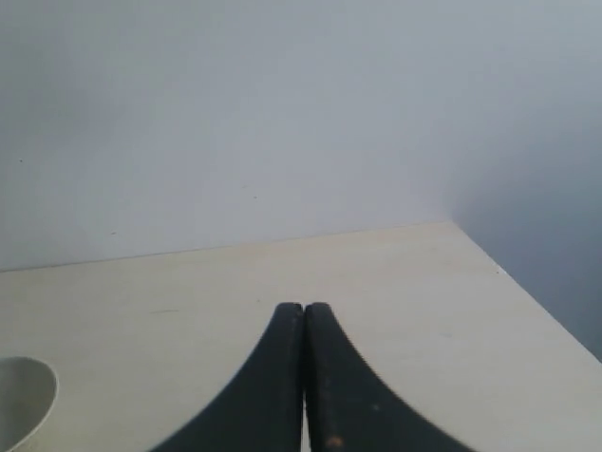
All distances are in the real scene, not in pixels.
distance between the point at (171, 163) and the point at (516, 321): 19 inches
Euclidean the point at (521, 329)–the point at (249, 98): 17 inches
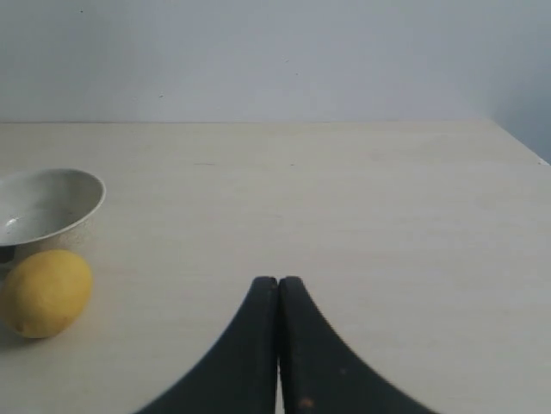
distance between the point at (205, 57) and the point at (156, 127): 5 inches
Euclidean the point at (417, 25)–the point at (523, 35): 6 inches
